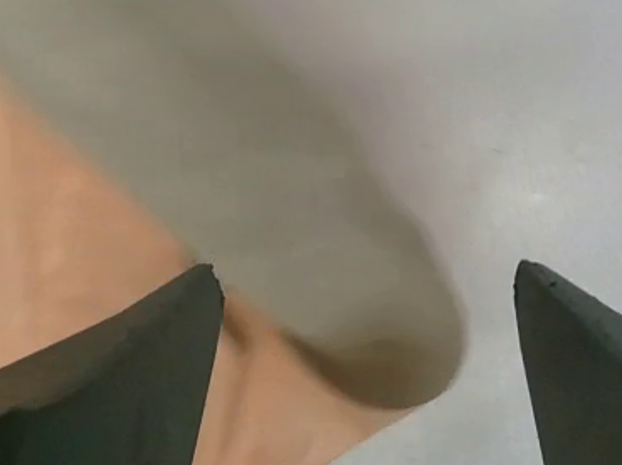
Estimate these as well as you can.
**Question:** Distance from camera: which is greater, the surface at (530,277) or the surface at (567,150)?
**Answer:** surface at (567,150)

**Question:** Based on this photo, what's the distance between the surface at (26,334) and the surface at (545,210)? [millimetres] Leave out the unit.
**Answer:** 254

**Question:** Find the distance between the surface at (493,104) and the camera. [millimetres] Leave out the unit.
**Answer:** 301

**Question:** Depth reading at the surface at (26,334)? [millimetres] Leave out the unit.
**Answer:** 327

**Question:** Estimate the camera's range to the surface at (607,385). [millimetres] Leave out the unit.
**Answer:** 90

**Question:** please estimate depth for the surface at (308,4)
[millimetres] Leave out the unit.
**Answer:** 307

